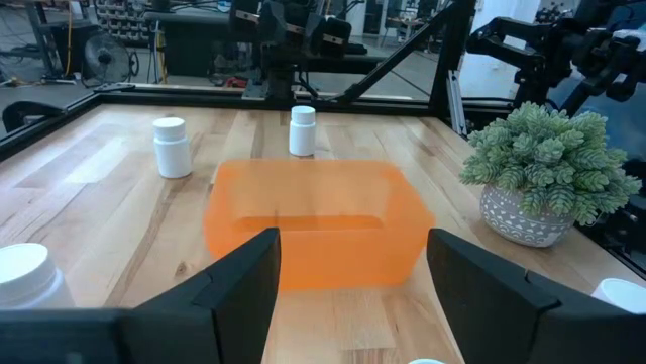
Question: What distance is the surface at x=455, y=270 from the camera at? Give it in cm. Tell me briefly.
Answer: The z-distance from the camera to the surface at x=455, y=270 is 8.7 centimetres.

Question: Find the depth of the surface at x=70, y=33. Give it in cm. Tell me briefly.
Answer: The surface at x=70, y=33 lies at roughly 315.8 centimetres from the camera.

Question: Depth of the surface at x=179, y=14 from the viewer? Give it in cm. Tell me briefly.
Answer: The distance between the lens and the surface at x=179, y=14 is 91.7 centimetres.

